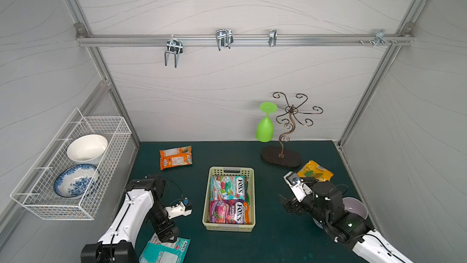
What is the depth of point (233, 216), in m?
0.90
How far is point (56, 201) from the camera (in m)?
0.64
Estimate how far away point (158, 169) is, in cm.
112.1
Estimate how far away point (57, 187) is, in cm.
61.5
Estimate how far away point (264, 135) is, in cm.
99.6
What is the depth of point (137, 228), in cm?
51.1
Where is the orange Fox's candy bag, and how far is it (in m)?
(170, 157), 1.147 m
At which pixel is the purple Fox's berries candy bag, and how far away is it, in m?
(229, 211), 0.907 m
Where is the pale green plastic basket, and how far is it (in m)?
(229, 198), 0.942 m
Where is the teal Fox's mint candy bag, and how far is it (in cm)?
(223, 187), 97.0 cm
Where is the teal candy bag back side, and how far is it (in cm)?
(169, 257), 81.8 cm
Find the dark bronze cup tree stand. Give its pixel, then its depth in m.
(279, 157), 1.174 m
